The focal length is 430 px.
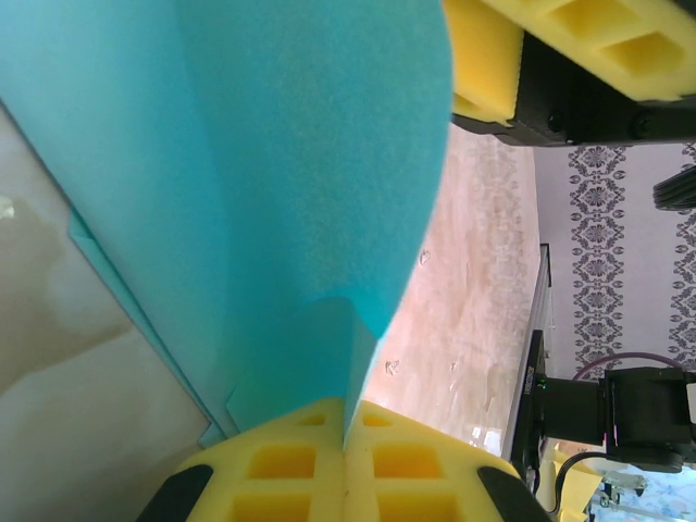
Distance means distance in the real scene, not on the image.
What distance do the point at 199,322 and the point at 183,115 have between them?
0.120 feet

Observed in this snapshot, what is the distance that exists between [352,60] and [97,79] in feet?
0.13

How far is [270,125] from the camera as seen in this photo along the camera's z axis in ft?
0.25

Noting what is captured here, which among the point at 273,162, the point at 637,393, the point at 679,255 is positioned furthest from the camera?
the point at 679,255

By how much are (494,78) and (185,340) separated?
8.0 centimetres

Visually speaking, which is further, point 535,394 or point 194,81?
point 535,394

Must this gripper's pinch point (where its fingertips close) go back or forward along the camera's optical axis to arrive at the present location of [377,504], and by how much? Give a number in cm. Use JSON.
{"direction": "back", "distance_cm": 3.9}

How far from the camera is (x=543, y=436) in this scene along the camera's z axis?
1.448 feet

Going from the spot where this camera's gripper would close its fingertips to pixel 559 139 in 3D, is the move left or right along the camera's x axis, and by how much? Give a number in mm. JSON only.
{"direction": "right", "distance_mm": 52}

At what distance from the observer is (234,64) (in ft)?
0.24

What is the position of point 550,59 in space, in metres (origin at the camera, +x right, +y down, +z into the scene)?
(0.046, -0.045, 0.093)

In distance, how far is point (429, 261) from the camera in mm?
192

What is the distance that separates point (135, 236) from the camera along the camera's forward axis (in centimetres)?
6.7

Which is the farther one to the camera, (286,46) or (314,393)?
(314,393)

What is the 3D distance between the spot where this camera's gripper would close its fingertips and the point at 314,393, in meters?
0.009

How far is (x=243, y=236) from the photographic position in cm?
8.5

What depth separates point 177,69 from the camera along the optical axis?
7.0 centimetres

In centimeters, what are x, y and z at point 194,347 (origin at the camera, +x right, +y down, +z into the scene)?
(-2.7, 1.5, 7.8)

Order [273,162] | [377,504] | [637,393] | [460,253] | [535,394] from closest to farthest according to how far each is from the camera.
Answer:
[377,504]
[273,162]
[460,253]
[637,393]
[535,394]

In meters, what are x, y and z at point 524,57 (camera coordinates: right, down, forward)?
(0.039, -0.044, 0.090)

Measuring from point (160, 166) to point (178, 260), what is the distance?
0.052ft

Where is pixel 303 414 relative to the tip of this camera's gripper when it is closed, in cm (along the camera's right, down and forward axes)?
(-0.8, -0.6, -1.3)

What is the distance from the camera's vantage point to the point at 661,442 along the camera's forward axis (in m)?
0.35

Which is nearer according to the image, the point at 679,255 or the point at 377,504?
the point at 377,504

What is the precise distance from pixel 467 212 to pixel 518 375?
230 mm

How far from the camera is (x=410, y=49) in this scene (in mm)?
67

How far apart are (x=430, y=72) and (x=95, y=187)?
0.05 meters
